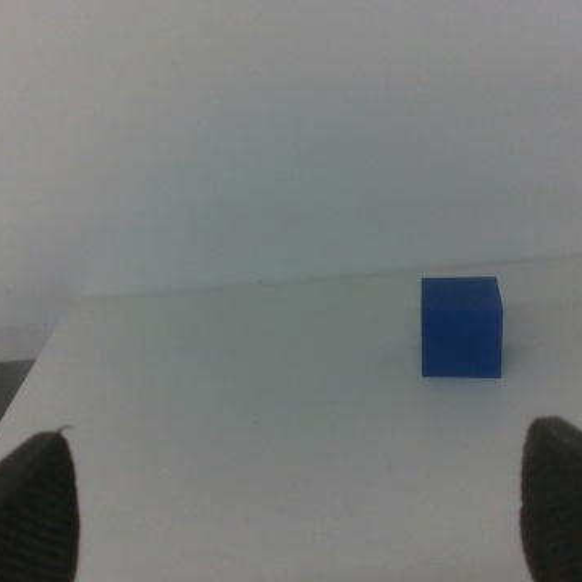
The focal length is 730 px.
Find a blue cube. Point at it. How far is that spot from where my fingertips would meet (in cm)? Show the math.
Where the fingertips would meet: pixel (305, 470), depth ≈ 11.9 cm
Blue cube: pixel (464, 325), depth ≈ 46.9 cm
Forward = object depth - fingertip depth = 46.9 - 11.9 = 35.0 cm
Right of the fingertips ≈ 11.3 cm
Down from the fingertips ≈ -0.9 cm
Straight-line distance = √(forward² + right² + down²) = √(35.0² + 11.3² + (-0.9)²) = 36.8 cm
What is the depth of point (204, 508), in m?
0.402
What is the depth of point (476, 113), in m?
0.600
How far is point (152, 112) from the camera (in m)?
0.603
